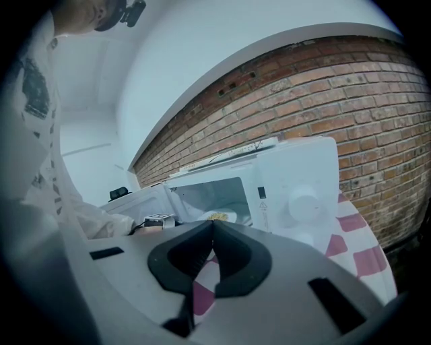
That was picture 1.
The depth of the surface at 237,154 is 182 millimeters.
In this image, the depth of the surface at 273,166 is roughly 121 millimeters.
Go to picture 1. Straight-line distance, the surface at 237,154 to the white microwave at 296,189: 111 millimeters.
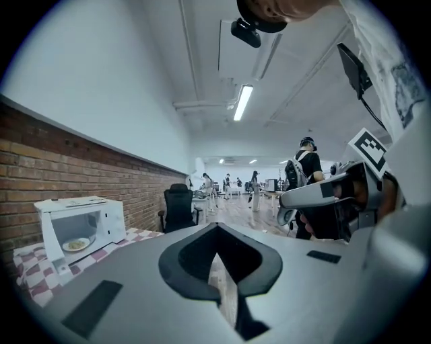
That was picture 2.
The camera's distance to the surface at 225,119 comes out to 2907 millimeters.
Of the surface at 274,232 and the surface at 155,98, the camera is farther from the surface at 274,232.
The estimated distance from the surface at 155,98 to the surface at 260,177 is 4692 millimeters.
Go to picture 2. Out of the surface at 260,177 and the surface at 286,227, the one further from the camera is the surface at 260,177.
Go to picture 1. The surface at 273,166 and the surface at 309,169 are 43 millimeters apart.
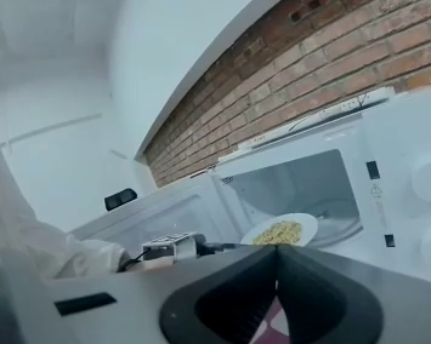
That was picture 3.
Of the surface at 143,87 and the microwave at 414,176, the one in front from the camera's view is the microwave at 414,176.
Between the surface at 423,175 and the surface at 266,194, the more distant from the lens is the surface at 266,194.
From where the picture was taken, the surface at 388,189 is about 125 millimeters away.
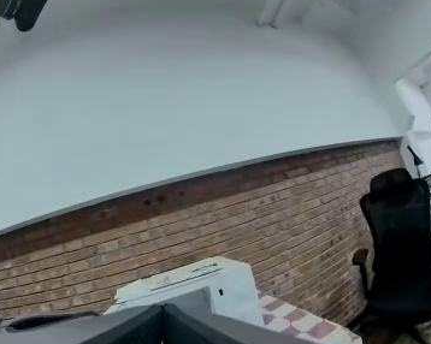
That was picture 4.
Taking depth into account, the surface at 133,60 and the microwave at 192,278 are 1272 millimeters apart.
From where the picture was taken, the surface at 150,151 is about 862 millimeters away.
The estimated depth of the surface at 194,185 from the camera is 1012 millimeters.
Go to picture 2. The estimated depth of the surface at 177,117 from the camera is 2076 millimeters.
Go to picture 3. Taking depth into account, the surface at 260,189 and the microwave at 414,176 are 425 millimeters apart.
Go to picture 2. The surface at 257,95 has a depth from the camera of 2000 millimeters.
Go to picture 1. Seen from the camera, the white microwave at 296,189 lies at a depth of 104 millimeters.
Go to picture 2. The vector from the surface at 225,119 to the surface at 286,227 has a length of 3515 millimeters.
